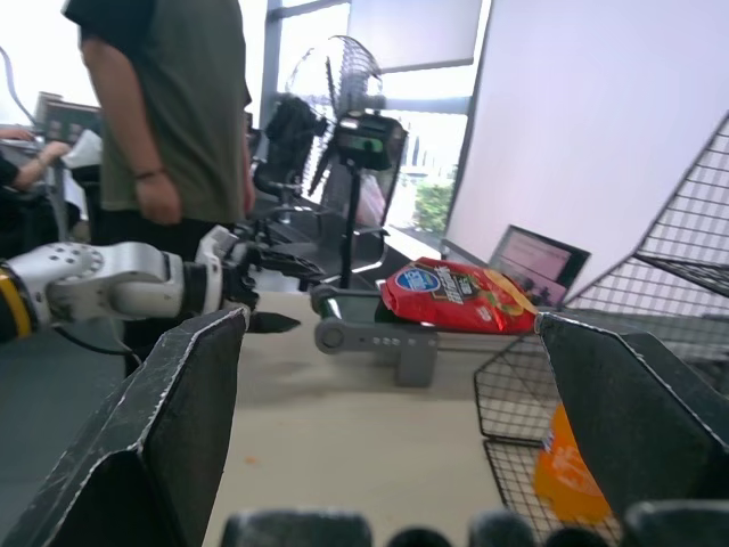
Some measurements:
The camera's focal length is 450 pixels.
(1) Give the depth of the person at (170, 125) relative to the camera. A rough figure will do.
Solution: approx. 90 centimetres
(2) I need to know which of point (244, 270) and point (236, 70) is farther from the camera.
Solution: point (236, 70)
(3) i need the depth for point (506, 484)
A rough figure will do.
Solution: approx. 38 centimetres
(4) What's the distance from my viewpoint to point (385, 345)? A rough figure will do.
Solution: approx. 49 centimetres
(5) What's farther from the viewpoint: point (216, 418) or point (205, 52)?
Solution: point (205, 52)
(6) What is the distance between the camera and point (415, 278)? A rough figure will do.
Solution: approx. 54 centimetres
